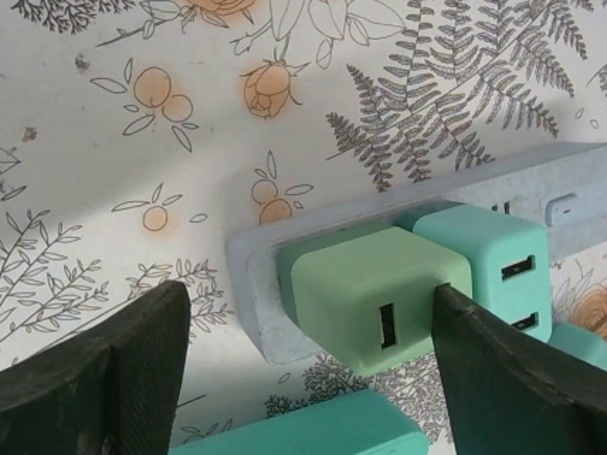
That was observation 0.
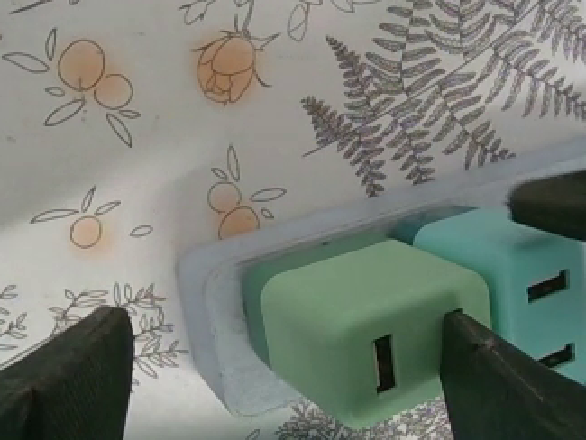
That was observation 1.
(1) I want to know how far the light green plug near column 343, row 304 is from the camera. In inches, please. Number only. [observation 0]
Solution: 5.4
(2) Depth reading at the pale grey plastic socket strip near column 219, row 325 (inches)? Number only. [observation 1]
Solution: 7.1
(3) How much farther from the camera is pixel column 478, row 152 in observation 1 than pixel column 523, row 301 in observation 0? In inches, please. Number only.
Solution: 3.1
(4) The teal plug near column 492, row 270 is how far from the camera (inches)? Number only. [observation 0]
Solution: 6.0
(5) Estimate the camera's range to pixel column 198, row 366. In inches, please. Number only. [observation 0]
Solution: 7.9
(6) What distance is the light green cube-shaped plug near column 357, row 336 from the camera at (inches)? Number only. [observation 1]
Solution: 5.2
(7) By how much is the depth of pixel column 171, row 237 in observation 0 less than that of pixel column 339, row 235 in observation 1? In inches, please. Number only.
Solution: 1.1
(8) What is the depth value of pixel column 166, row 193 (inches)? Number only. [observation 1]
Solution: 7.5
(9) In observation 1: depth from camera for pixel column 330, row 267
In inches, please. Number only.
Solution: 6.2
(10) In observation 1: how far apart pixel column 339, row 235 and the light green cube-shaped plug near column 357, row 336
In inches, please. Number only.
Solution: 3.3
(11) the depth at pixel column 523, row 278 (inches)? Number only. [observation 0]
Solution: 6.3
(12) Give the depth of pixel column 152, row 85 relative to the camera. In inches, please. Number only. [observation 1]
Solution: 7.3
